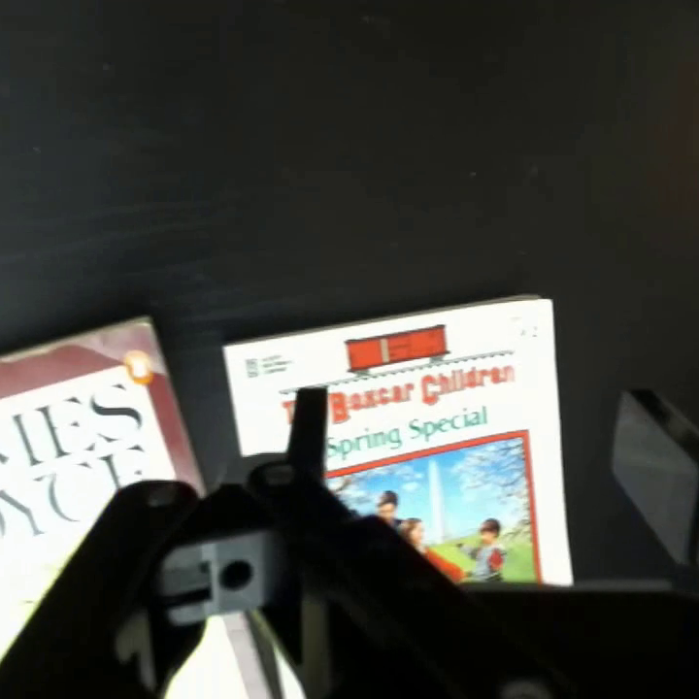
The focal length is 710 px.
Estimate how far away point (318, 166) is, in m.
0.279
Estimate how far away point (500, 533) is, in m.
0.311
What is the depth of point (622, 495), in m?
0.348
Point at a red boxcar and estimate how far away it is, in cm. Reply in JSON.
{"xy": [407, 346], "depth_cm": 28.7}
